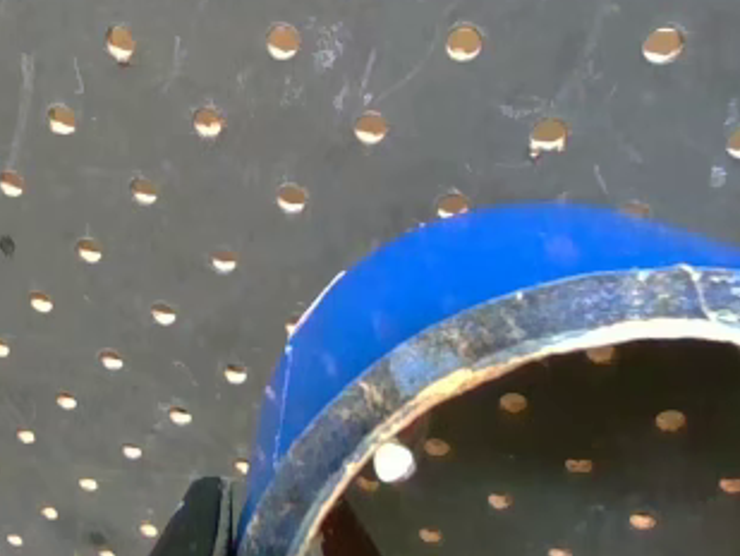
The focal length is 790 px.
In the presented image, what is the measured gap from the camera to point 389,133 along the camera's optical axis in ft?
0.403

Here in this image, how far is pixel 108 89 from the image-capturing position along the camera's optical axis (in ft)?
0.406

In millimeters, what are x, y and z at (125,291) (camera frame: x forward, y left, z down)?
(147, 47, 3)

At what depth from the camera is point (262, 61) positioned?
11.8cm

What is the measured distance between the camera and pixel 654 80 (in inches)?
4.50

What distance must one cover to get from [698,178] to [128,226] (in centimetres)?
9.3

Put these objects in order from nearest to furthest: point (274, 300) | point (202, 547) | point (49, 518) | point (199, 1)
point (202, 547)
point (199, 1)
point (274, 300)
point (49, 518)

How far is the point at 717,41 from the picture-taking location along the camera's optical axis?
11.1cm

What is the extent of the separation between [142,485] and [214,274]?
0.218ft

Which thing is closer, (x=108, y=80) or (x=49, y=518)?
(x=108, y=80)

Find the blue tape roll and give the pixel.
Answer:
[508, 281]

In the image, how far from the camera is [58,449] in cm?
17.7

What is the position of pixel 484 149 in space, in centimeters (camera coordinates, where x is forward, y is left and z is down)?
(12.3, -1.7, -2.0)

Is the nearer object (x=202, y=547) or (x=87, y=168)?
(x=202, y=547)

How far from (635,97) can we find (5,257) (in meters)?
0.115

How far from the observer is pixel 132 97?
0.407ft

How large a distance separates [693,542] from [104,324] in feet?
0.376

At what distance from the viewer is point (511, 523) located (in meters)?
0.152
